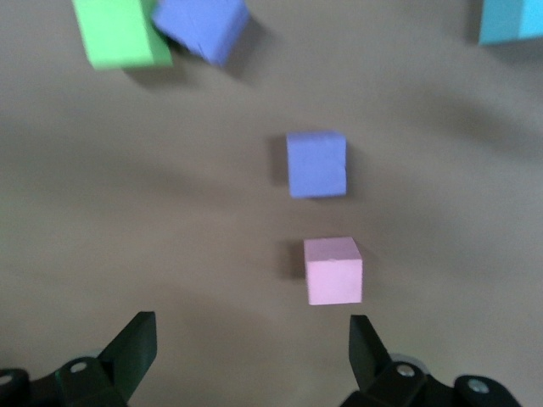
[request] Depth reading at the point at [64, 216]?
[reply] 42.5 cm
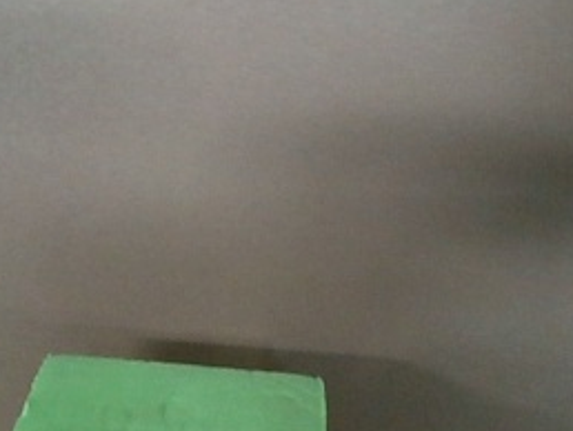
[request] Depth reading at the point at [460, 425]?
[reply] 22.1 cm
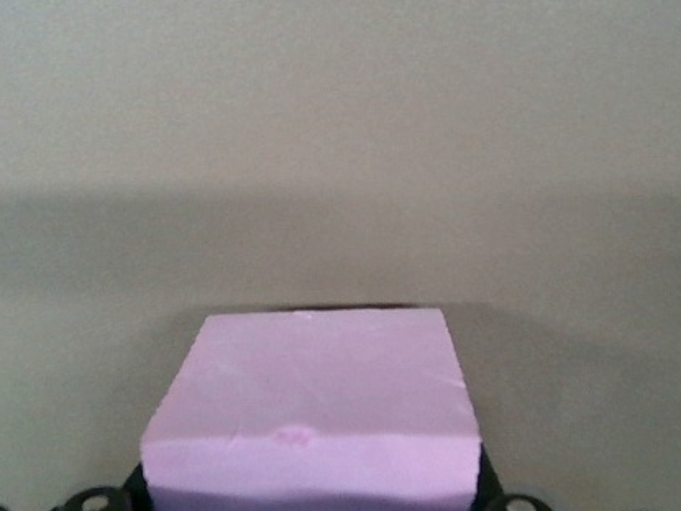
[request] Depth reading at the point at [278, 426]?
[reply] 12.6 cm
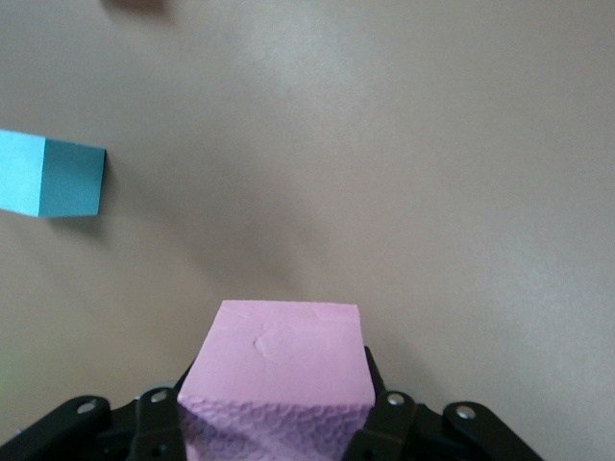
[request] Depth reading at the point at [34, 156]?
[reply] 27.1 cm
